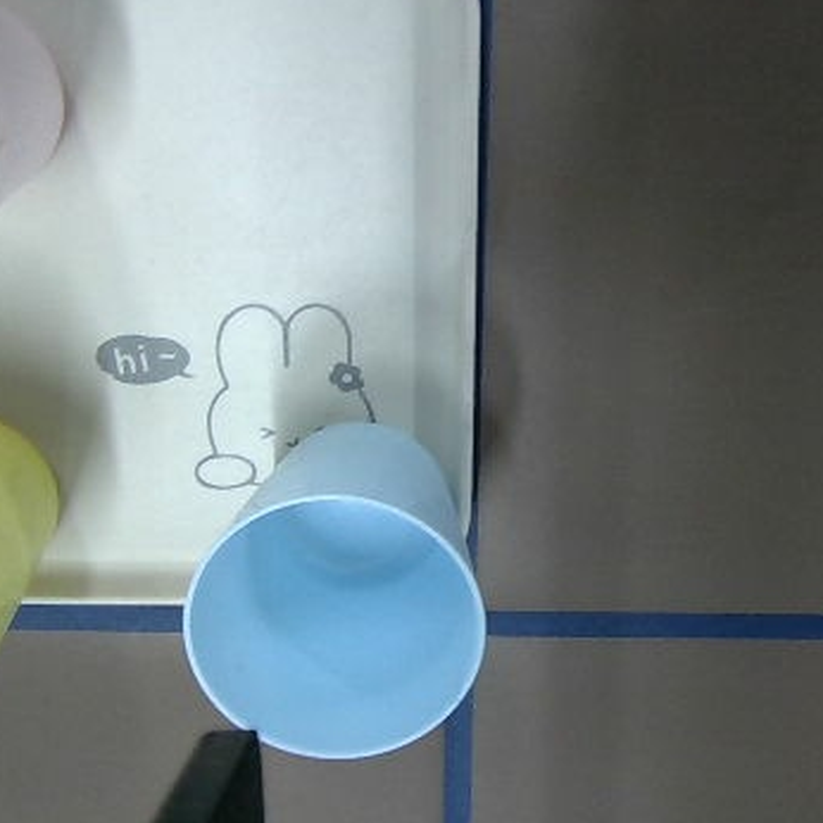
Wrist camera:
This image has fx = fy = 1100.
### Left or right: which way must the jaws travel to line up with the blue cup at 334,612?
For the blue cup at 334,612, it's left.

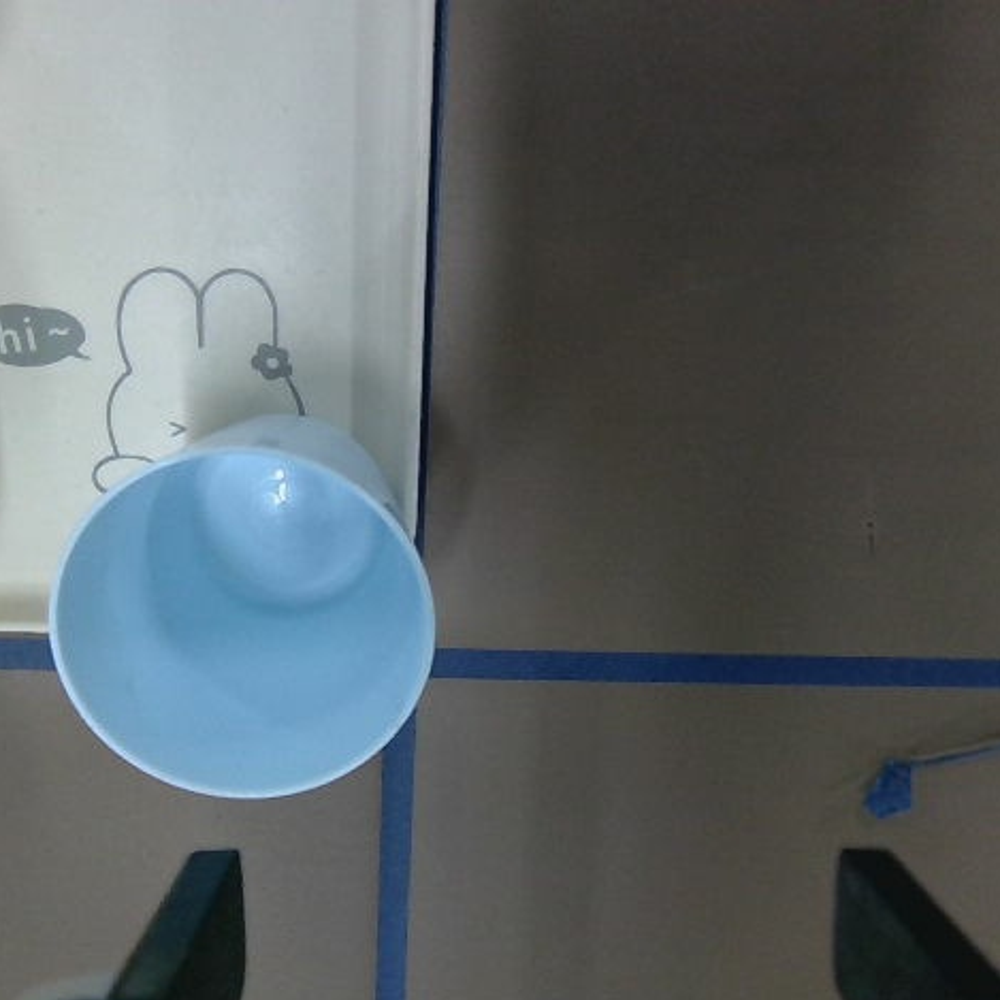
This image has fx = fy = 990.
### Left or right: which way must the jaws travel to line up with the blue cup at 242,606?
For the blue cup at 242,606, it's left.

